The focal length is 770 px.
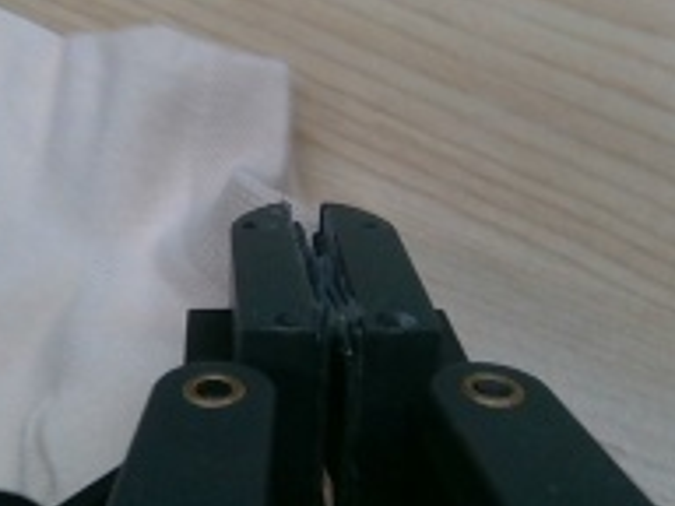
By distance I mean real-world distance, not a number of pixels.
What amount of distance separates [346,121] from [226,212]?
0.134ft

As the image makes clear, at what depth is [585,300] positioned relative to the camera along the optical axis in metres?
0.13

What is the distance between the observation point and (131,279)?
0.386 feet

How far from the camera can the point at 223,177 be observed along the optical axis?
0.410ft

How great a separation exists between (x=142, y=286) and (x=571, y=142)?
8.2cm

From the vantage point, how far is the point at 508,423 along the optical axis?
0.07m

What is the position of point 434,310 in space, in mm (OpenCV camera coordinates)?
(10, 6, 84)

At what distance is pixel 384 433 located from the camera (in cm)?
8.2

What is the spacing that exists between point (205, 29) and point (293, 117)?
0.108 ft

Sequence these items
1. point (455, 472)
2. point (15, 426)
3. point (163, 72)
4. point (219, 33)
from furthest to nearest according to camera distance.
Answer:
point (219, 33)
point (163, 72)
point (15, 426)
point (455, 472)

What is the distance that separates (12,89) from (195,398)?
104mm

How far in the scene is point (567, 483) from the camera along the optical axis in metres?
0.06

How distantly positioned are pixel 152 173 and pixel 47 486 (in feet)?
0.17

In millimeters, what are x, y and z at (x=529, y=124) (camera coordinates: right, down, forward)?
(35, -24, 147)

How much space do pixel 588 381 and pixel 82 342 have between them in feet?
0.25

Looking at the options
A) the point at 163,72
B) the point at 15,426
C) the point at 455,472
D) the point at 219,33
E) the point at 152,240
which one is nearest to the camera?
the point at 455,472

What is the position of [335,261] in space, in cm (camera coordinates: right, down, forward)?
(-0.1, 0.1, 9.6)

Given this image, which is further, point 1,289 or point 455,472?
point 1,289

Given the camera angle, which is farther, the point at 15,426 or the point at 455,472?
the point at 15,426

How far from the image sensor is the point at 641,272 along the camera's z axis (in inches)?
5.18

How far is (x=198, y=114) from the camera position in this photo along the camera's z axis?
5.21 inches

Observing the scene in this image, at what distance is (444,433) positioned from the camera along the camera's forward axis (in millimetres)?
72

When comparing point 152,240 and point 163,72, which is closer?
point 152,240
